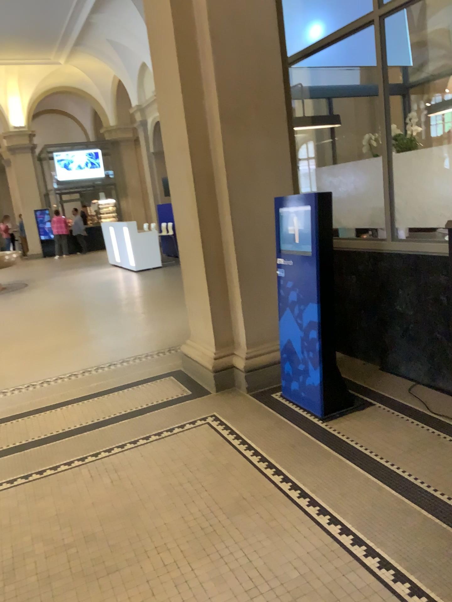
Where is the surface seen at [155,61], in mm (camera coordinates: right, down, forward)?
(-527, -1757, 3711)

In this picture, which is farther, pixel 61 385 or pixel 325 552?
pixel 61 385

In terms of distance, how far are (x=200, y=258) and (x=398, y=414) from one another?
5.76 feet

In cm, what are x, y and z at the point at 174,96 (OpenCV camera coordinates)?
(-39, -149, 370)

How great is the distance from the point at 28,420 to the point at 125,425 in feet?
2.63

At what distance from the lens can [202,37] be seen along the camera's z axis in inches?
138

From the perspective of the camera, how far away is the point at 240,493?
2.49 meters

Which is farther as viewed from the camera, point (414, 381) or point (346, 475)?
point (414, 381)

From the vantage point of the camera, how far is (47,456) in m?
3.13

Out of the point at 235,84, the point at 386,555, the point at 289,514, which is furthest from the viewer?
the point at 235,84

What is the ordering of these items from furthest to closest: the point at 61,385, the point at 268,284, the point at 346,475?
the point at 61,385 > the point at 268,284 > the point at 346,475

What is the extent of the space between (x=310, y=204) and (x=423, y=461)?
1.56 metres

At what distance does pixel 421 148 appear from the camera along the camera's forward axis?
3.28 meters

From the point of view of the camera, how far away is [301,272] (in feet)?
10.3

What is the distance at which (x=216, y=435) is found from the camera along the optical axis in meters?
3.14

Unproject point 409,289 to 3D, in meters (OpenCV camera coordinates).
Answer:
(1.27, -0.07, 3.49)

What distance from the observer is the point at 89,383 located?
4.34m

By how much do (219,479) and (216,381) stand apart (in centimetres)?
129

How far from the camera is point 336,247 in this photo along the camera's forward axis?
4168 millimetres

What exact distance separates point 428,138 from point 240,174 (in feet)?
4.61

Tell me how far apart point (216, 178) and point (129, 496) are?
7.14 ft

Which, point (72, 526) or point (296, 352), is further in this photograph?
point (296, 352)

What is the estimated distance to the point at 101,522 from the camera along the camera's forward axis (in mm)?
2402
